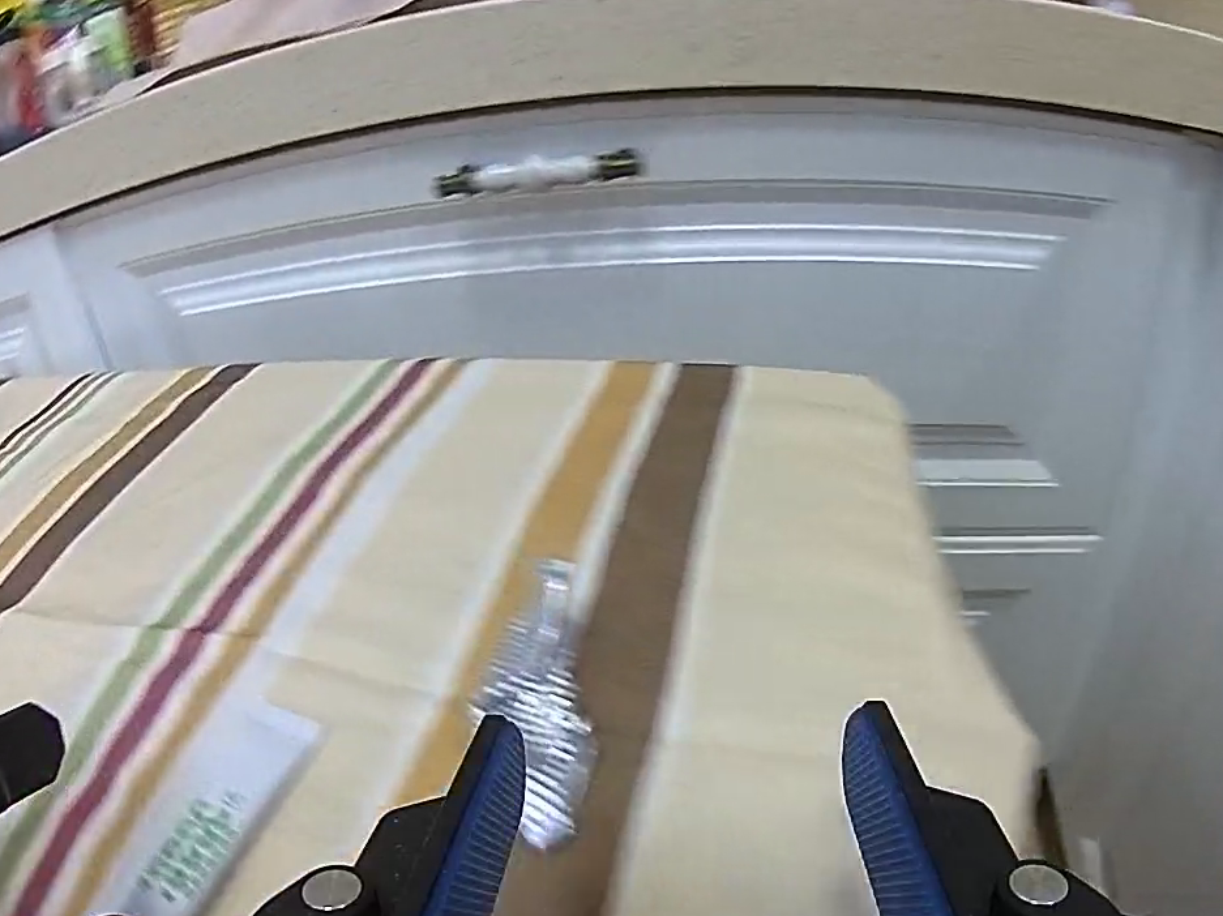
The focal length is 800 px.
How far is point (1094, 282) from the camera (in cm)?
44.1
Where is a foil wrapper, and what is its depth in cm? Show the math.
Location: (529, 680)
Edge pixels: (474, 713), (578, 701)
Span in the image = √((578 - 474)² + (713 - 701)²) = 105 px
Actual span ≈ 2.8 cm
Distance = focal length × actual span / span in the image = 800 × 2.8 / 105 = 21.3 cm
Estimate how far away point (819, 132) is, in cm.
39.8
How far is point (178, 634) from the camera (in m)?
0.242
